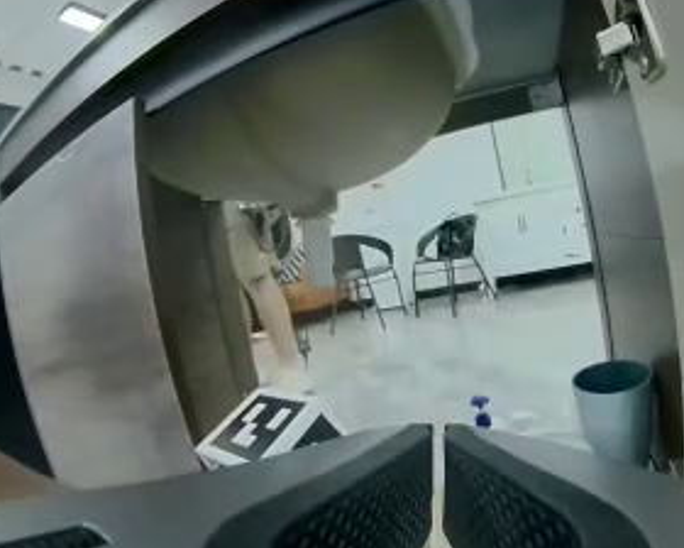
point (445, 236) distance to camera (mm): 2663
point (362, 245) distance from lens (mm): 2600
point (160, 426) camera range (mm): 345
lens-to-point (653, 441) distance (mm): 264
point (177, 15) depth from viewpoint (mm): 249
real distance point (362, 245) to point (445, 236) (mm): 632
camera-to-point (142, 74) distance (mm): 286
